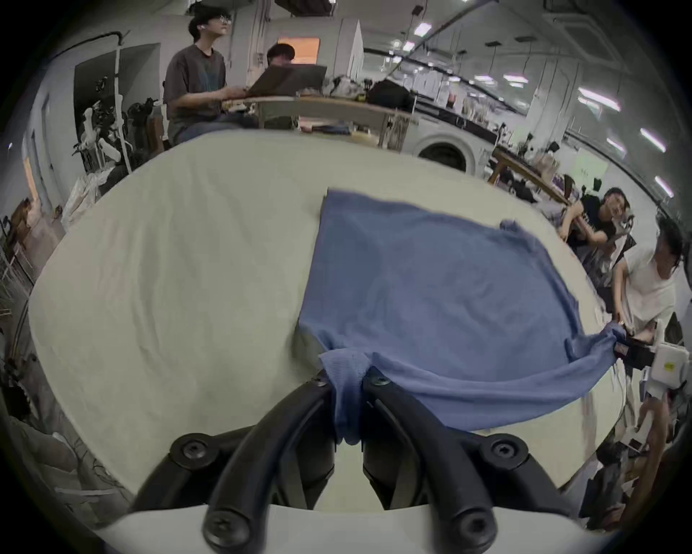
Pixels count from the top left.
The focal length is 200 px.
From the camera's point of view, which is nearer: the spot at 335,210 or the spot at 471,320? the spot at 471,320
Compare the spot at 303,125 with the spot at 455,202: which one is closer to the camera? the spot at 455,202
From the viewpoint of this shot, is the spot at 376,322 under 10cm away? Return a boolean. false
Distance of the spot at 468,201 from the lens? 54.8cm
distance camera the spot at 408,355 20.2cm
